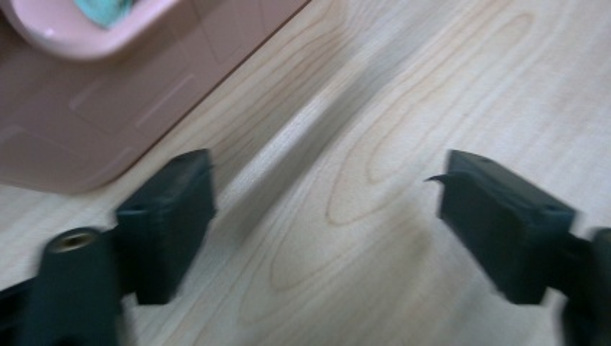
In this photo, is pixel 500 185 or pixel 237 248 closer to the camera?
pixel 500 185

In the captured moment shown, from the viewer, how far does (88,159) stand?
0.099 m

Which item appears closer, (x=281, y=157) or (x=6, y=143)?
(x=6, y=143)

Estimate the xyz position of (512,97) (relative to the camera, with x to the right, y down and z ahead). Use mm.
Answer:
(83, -31, 125)

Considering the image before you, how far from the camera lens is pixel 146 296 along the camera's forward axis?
0.070 metres

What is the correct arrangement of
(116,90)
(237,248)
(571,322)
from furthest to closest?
(237,248), (116,90), (571,322)

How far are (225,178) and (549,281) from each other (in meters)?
0.101

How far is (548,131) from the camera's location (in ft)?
0.395

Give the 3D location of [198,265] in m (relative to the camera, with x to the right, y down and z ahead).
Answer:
(-0.038, 0.033, 0.111)

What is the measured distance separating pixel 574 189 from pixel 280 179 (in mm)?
108

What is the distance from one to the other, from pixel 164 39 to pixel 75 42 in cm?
2.4

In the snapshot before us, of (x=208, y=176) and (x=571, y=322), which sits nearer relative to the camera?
(x=571, y=322)

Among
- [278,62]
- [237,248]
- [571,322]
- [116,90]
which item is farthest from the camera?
[278,62]

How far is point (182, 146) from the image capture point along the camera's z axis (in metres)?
0.124

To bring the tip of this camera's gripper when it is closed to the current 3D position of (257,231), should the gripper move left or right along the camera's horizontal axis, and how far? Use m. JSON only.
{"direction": "left", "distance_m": 0.027}

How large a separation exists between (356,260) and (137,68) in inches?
3.61

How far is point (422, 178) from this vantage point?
0.117 meters

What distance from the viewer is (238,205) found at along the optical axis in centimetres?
11.6

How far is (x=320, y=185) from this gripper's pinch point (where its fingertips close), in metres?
0.008

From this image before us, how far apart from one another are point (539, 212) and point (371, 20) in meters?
0.108

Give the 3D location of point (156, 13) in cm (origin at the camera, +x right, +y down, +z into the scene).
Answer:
(-3.9, -4.1, 8.0)

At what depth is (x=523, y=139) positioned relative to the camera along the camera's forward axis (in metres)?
0.120

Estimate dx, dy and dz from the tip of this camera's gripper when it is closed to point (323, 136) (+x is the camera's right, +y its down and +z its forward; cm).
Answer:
(-0.3, -1.6, 1.2)

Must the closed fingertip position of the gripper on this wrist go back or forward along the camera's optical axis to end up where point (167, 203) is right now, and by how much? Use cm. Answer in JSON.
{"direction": "back", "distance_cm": 4.2}

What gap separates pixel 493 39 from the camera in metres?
0.133

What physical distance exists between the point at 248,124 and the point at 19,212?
0.093m

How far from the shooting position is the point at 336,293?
0.107 m
